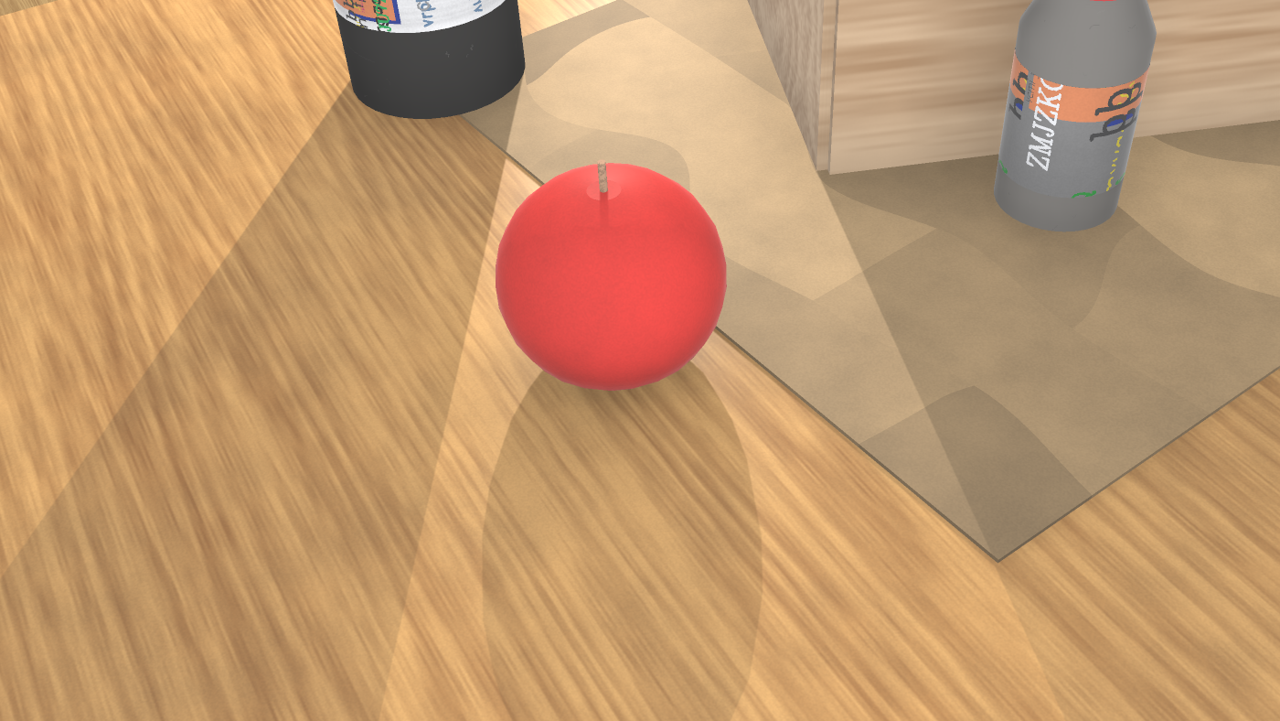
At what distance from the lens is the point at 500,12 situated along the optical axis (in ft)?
1.822

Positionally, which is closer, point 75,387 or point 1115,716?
point 1115,716

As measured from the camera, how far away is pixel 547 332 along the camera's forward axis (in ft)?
1.336

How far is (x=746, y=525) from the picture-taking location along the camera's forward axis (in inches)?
15.71

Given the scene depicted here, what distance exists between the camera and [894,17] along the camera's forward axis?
48.1 centimetres

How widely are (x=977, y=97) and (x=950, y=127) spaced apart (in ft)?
0.050

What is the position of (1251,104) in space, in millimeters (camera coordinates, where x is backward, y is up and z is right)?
(-528, 99, 237)

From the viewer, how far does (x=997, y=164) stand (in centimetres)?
50.2

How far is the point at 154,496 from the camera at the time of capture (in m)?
0.420

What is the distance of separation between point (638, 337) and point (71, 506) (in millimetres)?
182

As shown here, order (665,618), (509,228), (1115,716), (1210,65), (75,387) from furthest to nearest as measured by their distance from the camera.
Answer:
(1210,65), (75,387), (509,228), (665,618), (1115,716)

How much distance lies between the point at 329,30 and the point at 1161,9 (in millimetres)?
361

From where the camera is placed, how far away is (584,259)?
1.306 ft

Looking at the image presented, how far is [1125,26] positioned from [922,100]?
85mm

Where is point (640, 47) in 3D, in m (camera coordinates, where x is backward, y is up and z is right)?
(-0.601, 0.138, 0.000)

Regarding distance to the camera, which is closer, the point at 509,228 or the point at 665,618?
the point at 665,618

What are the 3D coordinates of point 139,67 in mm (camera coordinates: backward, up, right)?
(-614, 132, -226)

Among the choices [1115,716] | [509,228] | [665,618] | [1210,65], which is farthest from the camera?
[1210,65]

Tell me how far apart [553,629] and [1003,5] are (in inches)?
10.80

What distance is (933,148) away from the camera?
1.712 ft

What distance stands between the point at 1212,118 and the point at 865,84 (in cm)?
14.4

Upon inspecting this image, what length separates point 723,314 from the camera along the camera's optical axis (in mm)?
467

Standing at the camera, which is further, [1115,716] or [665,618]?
[665,618]
